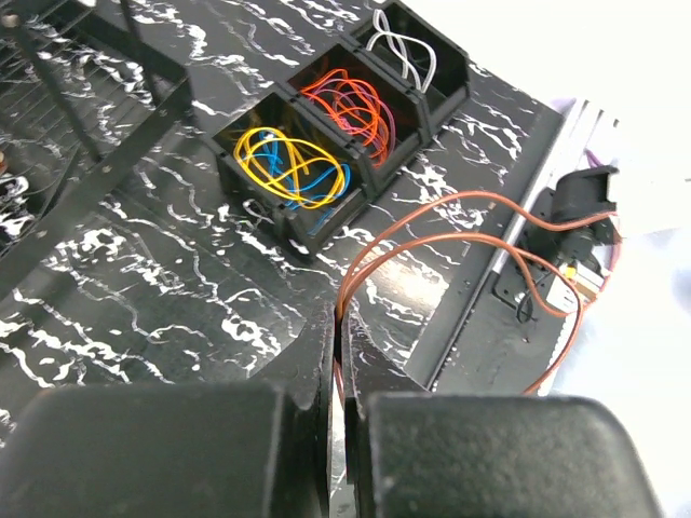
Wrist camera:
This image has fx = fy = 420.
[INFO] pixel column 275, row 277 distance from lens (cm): 51
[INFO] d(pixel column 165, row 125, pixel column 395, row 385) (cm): 53
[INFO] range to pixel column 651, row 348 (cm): 57
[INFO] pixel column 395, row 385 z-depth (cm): 8
